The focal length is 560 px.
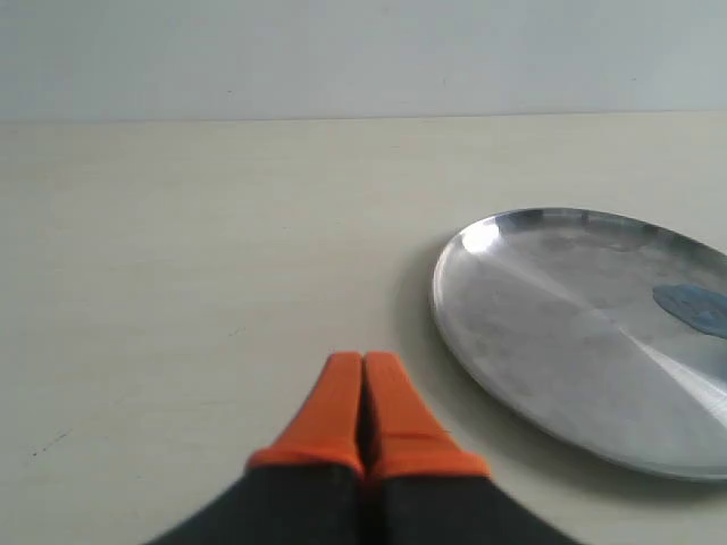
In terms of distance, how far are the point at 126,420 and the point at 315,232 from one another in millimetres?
206

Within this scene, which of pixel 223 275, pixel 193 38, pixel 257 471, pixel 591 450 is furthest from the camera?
pixel 193 38

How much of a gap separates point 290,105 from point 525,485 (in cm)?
47.7

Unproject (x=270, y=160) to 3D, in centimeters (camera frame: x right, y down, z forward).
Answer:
(-8.9, -8.5, 55.0)

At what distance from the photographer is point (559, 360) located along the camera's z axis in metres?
0.343

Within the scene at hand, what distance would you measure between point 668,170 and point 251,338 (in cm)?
46.2

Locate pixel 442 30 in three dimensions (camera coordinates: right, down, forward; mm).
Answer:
(88, -236, 611)

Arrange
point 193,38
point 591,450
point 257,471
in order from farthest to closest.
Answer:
point 193,38 > point 591,450 > point 257,471

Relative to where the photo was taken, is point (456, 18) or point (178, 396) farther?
point (456, 18)

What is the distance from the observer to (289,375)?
329 millimetres

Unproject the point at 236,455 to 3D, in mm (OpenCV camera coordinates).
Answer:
(-63, 106, 284)

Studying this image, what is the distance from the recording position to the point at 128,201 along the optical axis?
1.563 feet

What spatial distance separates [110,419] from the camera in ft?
0.982

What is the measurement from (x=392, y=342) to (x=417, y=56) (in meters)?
0.386

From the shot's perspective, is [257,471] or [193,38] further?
[193,38]

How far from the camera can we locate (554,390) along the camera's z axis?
0.323 metres

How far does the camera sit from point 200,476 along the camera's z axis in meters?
0.275

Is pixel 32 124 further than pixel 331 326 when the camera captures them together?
Yes

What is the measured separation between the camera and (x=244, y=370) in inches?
13.01

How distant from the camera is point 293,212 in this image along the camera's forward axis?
47.6cm

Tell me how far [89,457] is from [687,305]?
0.381 m

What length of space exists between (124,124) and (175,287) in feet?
0.962

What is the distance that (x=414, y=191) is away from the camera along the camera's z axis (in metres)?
0.518
